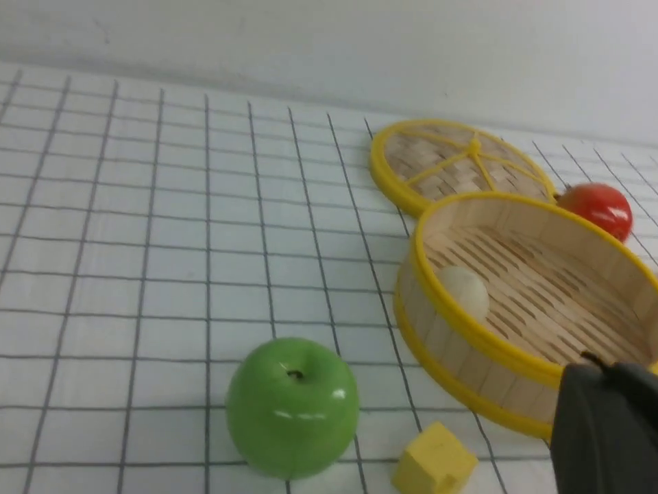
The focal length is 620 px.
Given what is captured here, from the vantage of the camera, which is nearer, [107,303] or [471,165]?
[107,303]

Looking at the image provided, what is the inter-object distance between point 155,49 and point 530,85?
0.494 m

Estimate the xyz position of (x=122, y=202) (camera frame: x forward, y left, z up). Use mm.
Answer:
(560, 182, 39)

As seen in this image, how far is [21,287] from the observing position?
0.461 metres

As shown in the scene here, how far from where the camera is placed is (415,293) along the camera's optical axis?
0.486 m

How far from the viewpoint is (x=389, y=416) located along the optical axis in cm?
43.9

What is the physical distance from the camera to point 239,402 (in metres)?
0.360

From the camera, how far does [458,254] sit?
554 mm

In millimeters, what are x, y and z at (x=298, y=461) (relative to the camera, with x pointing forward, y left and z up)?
(365, 18, -126)

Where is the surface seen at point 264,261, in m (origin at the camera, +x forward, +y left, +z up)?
(0.540, 0.056, -0.013)

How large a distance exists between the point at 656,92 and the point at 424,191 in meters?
0.491

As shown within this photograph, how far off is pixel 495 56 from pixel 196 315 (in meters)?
0.559

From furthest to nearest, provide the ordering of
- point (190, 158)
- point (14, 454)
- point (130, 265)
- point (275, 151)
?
point (275, 151), point (190, 158), point (130, 265), point (14, 454)

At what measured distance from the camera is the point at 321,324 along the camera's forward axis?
0.495 meters

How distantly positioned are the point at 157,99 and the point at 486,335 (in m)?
0.476

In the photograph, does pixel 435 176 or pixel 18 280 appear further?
pixel 435 176

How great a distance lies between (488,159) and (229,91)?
1.080ft

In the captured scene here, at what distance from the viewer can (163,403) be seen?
1.344ft

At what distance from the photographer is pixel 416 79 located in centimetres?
81.6

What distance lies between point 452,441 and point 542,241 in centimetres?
26.9

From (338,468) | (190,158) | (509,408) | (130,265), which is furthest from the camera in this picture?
(190,158)

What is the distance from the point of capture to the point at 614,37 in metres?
0.831

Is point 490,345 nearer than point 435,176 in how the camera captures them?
Yes
